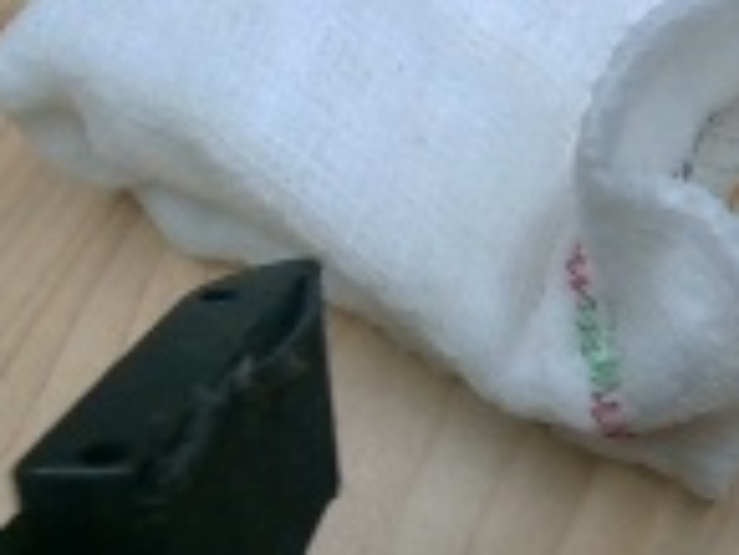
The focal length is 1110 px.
- Distance, the surface at (629, 364) to the surface at (456, 180)? In centimetres, please. No need to be exact.
- 4 cm.
- What's the distance to the surface at (206, 496) from the camera position? In centimetres, please. No need to be exact.
- 8 cm.
- What depth would a depth sensor at the camera report for the surface at (456, 180)? In centimetres, please. No need to be exact.
- 15 cm.
